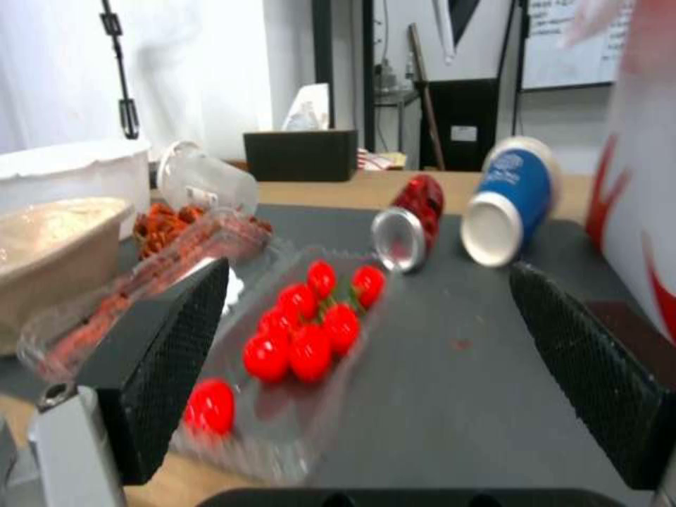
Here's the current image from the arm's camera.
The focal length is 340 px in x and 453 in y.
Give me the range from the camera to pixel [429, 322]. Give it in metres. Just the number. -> 0.291
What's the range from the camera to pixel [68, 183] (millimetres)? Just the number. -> 412
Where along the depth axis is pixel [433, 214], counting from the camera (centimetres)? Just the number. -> 38.2
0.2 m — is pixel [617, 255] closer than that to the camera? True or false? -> False
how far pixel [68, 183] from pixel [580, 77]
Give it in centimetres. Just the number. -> 254.9
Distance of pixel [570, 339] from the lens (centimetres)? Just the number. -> 9.2
